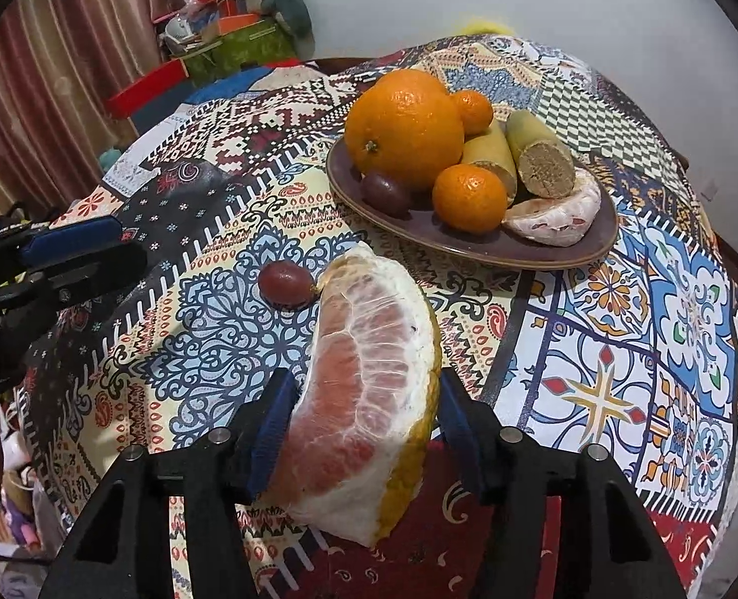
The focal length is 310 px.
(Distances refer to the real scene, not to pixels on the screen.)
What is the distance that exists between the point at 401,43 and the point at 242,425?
1.56 meters

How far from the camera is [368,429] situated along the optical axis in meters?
0.09

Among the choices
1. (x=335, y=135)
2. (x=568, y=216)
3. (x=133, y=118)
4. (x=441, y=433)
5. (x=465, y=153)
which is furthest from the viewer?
(x=133, y=118)

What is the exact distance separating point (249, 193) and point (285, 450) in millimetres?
157

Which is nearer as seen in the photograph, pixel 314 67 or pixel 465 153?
pixel 465 153

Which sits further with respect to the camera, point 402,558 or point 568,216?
point 568,216

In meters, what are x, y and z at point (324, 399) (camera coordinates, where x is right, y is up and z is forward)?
(-0.015, -0.034, 0.101)

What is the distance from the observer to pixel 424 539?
79 millimetres

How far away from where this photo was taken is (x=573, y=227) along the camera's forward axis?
0.13m

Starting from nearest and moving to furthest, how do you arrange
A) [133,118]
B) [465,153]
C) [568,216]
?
1. [568,216]
2. [465,153]
3. [133,118]

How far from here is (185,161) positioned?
197 mm

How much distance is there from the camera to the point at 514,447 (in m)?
0.07

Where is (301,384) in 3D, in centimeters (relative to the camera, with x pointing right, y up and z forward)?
(-2.7, -3.4, 11.8)

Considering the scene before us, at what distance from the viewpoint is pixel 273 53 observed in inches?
43.69

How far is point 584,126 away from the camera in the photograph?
0.912 ft

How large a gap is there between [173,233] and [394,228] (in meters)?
0.14

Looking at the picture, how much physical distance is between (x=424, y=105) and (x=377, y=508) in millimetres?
166

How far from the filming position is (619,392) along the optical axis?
10.0 cm

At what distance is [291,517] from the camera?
0.08 m

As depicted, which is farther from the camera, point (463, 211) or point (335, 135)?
point (335, 135)

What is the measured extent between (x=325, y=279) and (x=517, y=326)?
0.290 ft

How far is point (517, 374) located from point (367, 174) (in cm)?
11.7

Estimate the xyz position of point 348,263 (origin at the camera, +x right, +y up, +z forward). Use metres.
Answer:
(-0.009, 0.016, 0.136)
